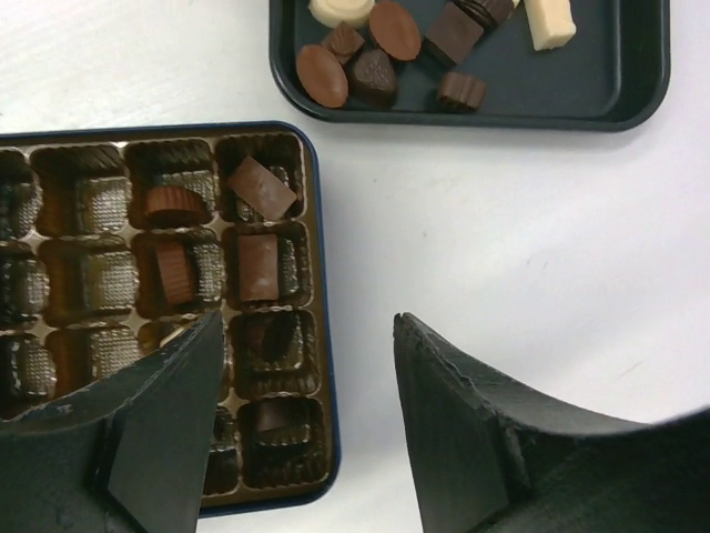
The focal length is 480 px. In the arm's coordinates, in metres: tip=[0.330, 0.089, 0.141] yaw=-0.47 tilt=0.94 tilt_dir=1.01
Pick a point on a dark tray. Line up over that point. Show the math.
Dark tray: at (590, 86)
Where the gripper would land: (288, 310)
Gap right in the picture ≈ 0.194 m
Gap up in the picture ≈ 0.140 m
Picture right, in the arm's axes = (cos(yaw), sin(yaw)) = (cos(-0.47), sin(-0.47)) = (0.892, -0.453)
Picture up, in the arm's axes = (-sin(yaw), cos(yaw)) = (0.453, 0.892)
Move = gap right × picture right + gap up × picture up = 0.194 × (0.892, -0.453) + 0.140 × (0.453, 0.892) = (0.236, 0.037) m
New position = tip + move = (0.330, 0.089) + (0.236, 0.037) = (0.566, 0.126) m
Distance to move = √(0.236² + 0.037²) = 0.239 m
Already lined up (within 0.02 m)? 0.239 ≥ 0.02, so no
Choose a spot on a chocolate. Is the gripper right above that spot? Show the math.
Chocolate: at (320, 71)
Where the gripper would land: (288, 310)
Gap right in the picture ≈ 0.019 m
Gap up in the picture ≈ 0.133 m
Picture right, in the arm's axes = (cos(yaw), sin(yaw)) = (cos(-0.47), sin(-0.47)) = (0.892, -0.453)
Picture up, in the arm's axes = (-sin(yaw), cos(yaw)) = (0.453, 0.892)
Move = gap right × picture right + gap up × picture up = 0.019 × (0.892, -0.453) + 0.133 × (0.453, 0.892) = (0.077, 0.110) m
New position = tip + move = (0.330, 0.089) + (0.077, 0.110) = (0.407, 0.199) m
Distance to move = √(0.077² + 0.110²) = 0.134 m
Lined up (within 0.02 m)? 0.134 ≥ 0.02, so no
